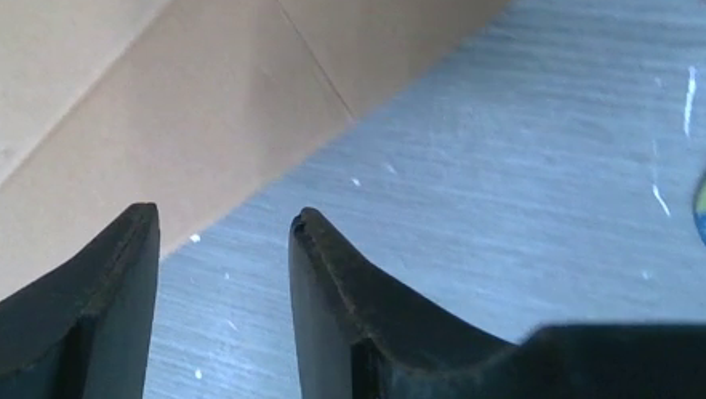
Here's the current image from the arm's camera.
the spot at pixel 162,372 depth (centimeters): 27.4
depth to the spot at pixel 61,255 (centimeters): 25.6
est. distance the spot at pixel 61,255 to the spot at pixel 143,66 (centimeters): 9.5
depth reading for the spot at pixel 449,290 (centimeters): 21.7
viewer distance to the spot at pixel 489,44 (centimeters): 17.8
depth to the spot at pixel 554,16 (centimeters): 17.1
the spot at pixel 143,66 depth (centimeters): 20.4
